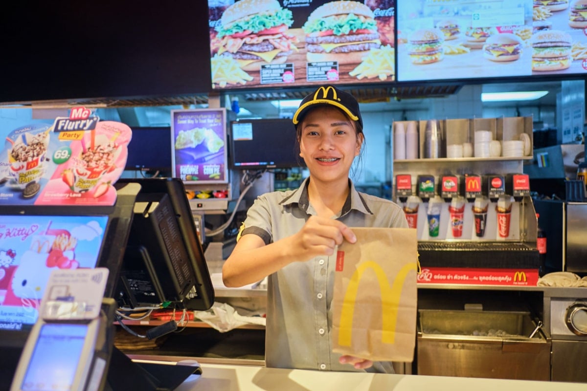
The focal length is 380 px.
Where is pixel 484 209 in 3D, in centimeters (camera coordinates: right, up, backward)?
(140, -11, -281)

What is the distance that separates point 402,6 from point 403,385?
9.34 ft

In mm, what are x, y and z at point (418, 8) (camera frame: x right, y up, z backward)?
(966, 1447, -2959)

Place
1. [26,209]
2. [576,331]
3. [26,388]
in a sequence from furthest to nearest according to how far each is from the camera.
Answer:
[576,331], [26,209], [26,388]

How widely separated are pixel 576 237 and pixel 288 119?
2.24m

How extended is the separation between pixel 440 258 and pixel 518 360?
2.54 ft

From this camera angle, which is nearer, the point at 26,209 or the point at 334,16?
the point at 26,209

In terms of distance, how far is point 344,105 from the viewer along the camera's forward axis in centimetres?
126

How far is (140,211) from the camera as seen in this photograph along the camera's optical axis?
843mm

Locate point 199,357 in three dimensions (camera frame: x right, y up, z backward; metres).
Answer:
(-0.59, -1.02, -2.41)

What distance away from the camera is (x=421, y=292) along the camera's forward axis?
2.90m

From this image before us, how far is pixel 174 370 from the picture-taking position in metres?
1.03

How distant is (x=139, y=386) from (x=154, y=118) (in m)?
7.89

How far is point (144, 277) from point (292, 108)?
367 inches

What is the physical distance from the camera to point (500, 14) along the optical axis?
2859 mm

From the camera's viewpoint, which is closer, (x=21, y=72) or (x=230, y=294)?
(x=230, y=294)

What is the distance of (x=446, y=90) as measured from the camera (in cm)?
333

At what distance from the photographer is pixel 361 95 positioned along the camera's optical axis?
3.54 metres

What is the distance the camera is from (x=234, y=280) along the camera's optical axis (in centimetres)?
116

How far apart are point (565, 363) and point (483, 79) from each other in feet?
6.70

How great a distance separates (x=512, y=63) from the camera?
2871 millimetres

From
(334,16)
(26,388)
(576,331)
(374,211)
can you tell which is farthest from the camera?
(334,16)

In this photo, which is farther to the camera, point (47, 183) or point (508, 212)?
point (508, 212)
